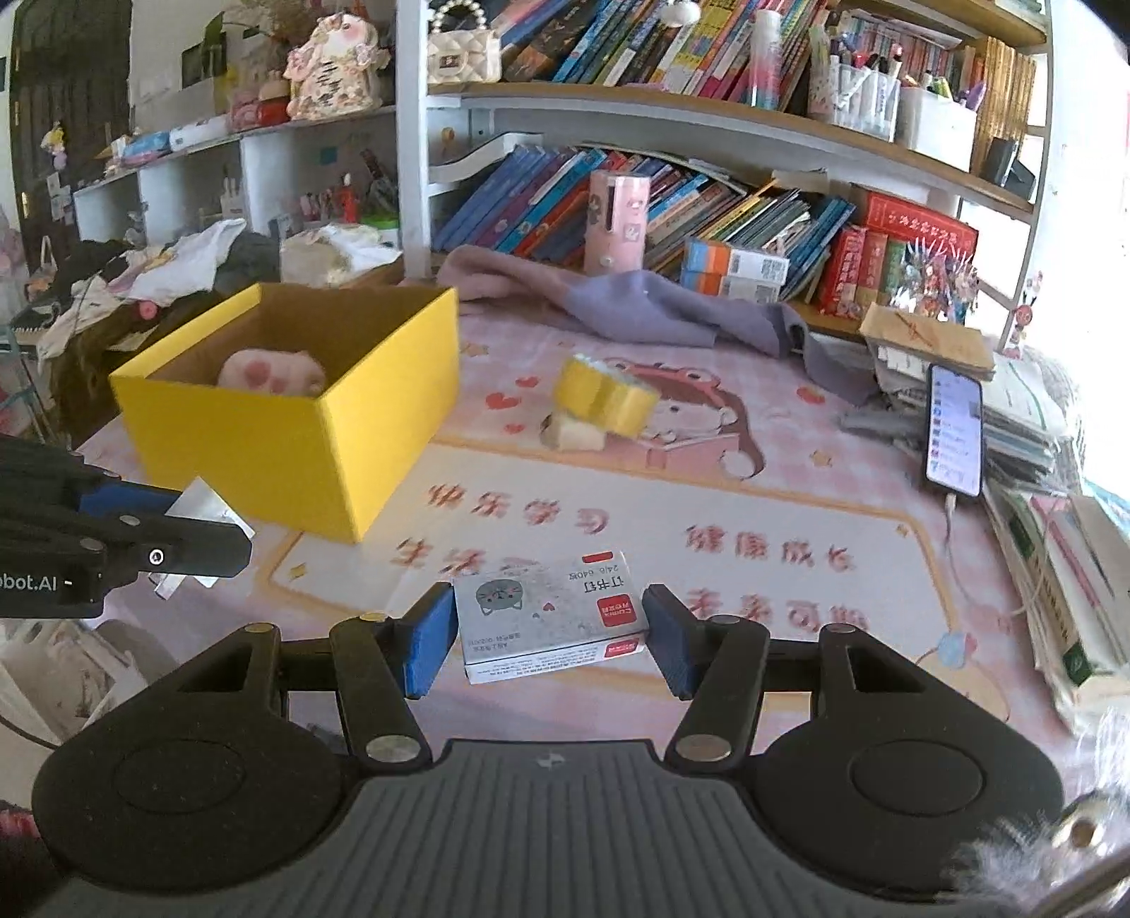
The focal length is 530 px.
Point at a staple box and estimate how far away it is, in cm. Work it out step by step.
Location: (551, 616)
Opposite edges: (458, 626), (635, 596)
Span in the image = √((635 - 458)² + (626 - 596)²) = 180 px
Physical span ≈ 4.5 cm
Distance from the camera = focal length × physical span / span in the image = 530 × 4.5 / 180 = 13.2 cm
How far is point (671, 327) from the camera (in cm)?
63.3
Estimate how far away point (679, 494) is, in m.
0.416
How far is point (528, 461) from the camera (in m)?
0.441
